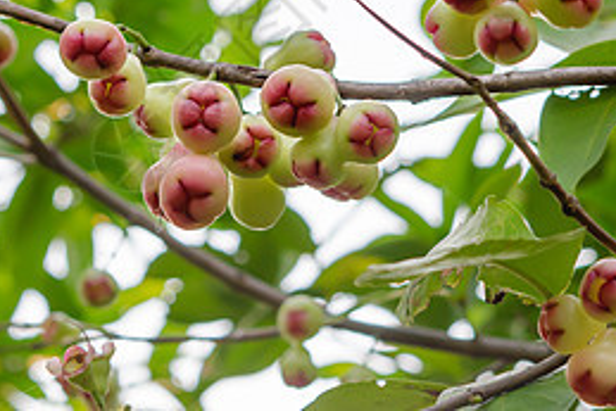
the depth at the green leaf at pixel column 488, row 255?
About 78.5 cm from the camera.
